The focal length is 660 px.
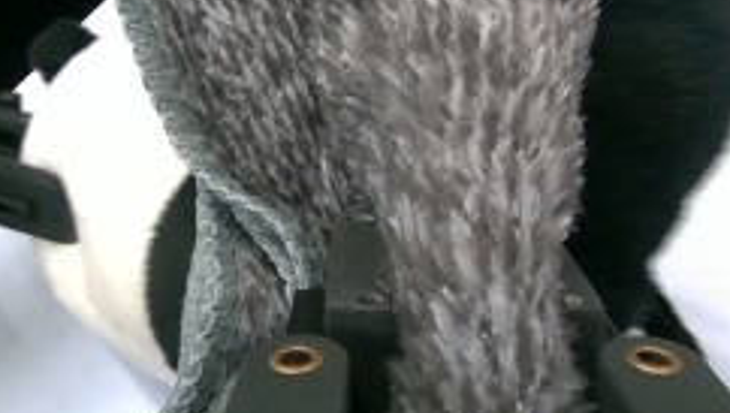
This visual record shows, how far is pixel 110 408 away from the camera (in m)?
0.31

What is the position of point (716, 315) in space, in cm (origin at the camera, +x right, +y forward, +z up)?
(11.8, 21.6, -3.7)

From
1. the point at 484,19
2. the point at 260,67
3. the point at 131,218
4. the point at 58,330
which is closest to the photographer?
the point at 484,19

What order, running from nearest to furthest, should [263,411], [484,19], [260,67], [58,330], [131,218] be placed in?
1. [263,411]
2. [484,19]
3. [260,67]
4. [131,218]
5. [58,330]

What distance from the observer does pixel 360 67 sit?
0.308ft

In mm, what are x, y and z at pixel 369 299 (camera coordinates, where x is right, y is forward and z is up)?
(1, 83, -12)

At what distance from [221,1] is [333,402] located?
9.0 centimetres

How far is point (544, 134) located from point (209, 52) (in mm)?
74

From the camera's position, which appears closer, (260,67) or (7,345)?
(260,67)

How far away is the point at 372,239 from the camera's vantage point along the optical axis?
9.6 cm

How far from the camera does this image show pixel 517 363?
0.07 meters

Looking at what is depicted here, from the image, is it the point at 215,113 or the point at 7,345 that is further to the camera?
the point at 7,345

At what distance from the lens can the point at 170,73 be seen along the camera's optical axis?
13.2 centimetres

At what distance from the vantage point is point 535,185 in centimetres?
8.1

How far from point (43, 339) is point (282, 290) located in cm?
27.4

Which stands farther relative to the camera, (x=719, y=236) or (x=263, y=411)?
(x=719, y=236)

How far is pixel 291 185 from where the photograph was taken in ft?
0.41

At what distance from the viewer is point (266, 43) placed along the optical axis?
0.13 m

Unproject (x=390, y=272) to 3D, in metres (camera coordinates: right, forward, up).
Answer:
(0.003, 0.087, -0.009)

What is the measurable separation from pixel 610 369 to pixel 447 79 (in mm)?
41

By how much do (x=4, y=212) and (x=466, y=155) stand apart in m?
0.20

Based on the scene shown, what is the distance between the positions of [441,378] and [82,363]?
30.1 centimetres

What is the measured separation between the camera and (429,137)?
0.275ft
